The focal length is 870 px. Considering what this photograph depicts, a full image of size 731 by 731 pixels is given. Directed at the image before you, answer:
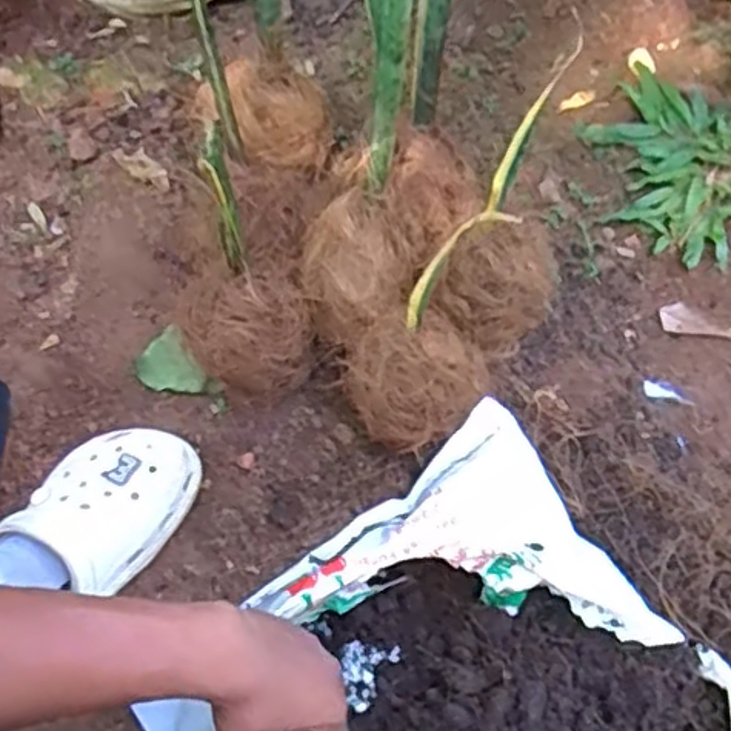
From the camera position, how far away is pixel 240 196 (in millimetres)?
688

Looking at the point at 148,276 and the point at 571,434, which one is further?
the point at 148,276

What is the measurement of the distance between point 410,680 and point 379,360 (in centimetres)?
23.1

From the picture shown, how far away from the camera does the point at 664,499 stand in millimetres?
655

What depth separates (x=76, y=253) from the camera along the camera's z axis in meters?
0.793

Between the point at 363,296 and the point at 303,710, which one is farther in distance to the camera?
the point at 363,296

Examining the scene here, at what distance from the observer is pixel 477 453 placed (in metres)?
0.642

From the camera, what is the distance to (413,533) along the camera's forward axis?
0.605 m

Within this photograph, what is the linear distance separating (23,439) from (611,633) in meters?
0.488

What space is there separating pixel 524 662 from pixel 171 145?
0.556 meters

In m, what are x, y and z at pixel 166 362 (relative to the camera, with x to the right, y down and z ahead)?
(-0.165, -0.001, 0.736)

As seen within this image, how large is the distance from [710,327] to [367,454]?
30.8cm

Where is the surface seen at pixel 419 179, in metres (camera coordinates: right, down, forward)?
(0.043, -0.146, 0.697)

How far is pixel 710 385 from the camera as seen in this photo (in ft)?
2.320

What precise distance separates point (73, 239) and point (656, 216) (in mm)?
516

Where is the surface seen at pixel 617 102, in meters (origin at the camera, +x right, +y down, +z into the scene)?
(0.237, -0.245, 0.825)

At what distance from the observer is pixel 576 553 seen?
24.23 inches

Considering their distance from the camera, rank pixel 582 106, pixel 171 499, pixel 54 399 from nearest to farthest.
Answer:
pixel 171 499 → pixel 54 399 → pixel 582 106

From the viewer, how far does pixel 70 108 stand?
840 mm

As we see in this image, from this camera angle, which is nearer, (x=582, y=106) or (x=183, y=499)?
(x=183, y=499)

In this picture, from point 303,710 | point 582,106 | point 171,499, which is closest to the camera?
point 303,710

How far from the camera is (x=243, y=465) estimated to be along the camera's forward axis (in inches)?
27.78

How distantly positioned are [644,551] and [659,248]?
0.889ft
